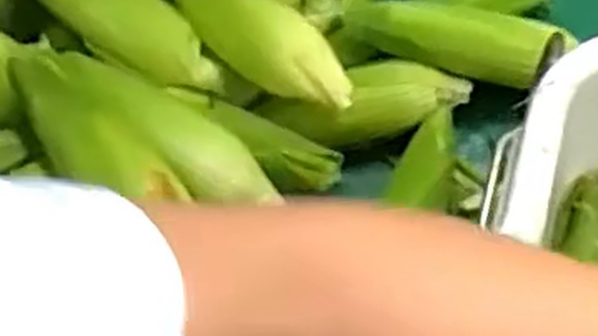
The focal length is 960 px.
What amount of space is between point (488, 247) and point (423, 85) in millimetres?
447

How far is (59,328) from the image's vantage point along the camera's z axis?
0.26 m

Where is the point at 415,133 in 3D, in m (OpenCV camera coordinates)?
(0.102, -0.030, 0.826)

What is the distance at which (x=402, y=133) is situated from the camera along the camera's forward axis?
0.83m

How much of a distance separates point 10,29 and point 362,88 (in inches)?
11.41

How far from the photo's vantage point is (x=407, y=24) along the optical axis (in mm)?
809

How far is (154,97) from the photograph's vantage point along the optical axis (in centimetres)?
78.7

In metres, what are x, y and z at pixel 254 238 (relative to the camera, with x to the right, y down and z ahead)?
(-0.016, 0.026, 0.353)

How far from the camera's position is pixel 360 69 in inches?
32.43

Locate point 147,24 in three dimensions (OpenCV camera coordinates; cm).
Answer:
(-12.6, -12.1, 81.3)

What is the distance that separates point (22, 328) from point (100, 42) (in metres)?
0.58

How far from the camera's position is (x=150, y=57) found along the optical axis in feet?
2.69

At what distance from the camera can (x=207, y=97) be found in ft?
2.67

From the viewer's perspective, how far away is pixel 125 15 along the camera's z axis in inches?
31.89

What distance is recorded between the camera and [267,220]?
0.36 m
